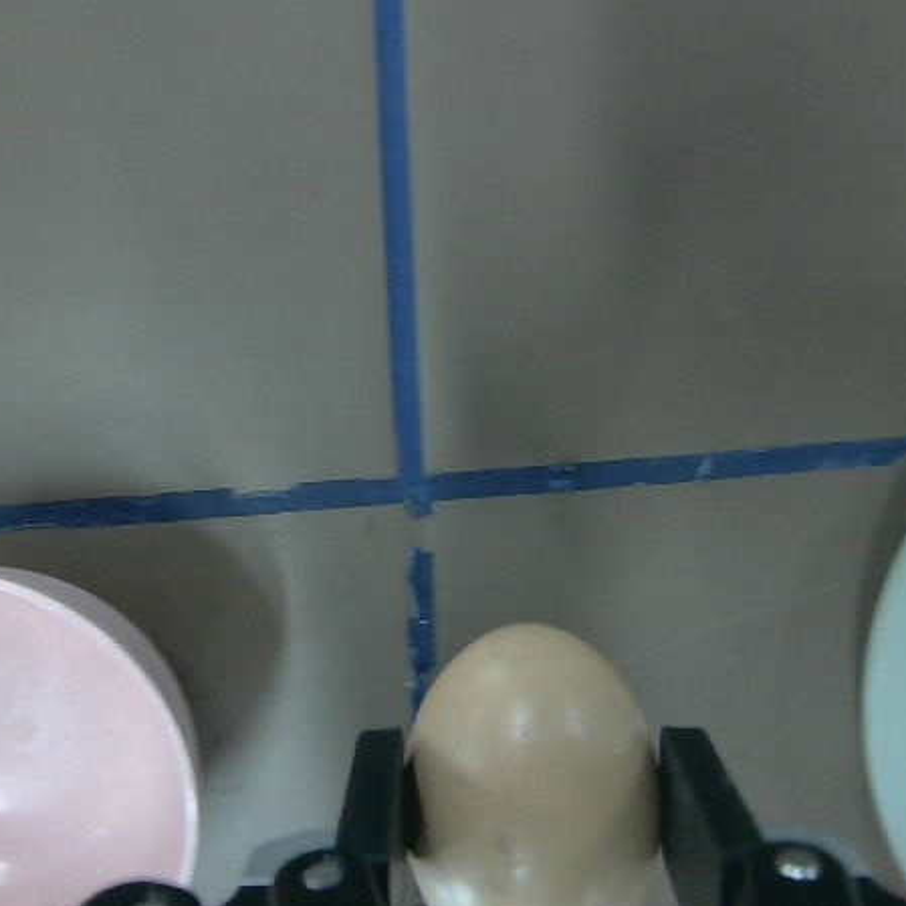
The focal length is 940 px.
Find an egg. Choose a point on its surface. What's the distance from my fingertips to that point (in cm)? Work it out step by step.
Where the fingertips would meet: at (530, 789), depth: about 16.0 cm
Egg: at (535, 771), depth: about 14.3 cm
Forward = object depth - fingertip depth = 14.3 - 16.0 = -1.7 cm
Right of the fingertips: about 0.0 cm
Down from the fingertips: about -0.9 cm
Straight-line distance = sqrt(forward^2 + right^2 + down^2) = sqrt((-1.7)^2 + 0.0^2 + (-0.9)^2) = 1.9 cm
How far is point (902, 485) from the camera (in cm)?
34.3
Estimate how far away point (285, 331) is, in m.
0.322
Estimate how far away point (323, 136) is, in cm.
31.5
